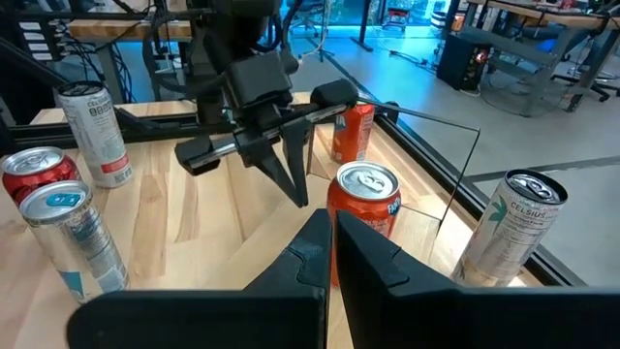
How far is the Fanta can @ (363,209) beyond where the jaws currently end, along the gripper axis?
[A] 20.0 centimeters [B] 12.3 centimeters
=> [B]
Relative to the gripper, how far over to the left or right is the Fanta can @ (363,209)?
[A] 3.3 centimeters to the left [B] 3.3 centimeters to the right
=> [B]
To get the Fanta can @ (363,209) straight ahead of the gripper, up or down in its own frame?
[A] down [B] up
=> [A]
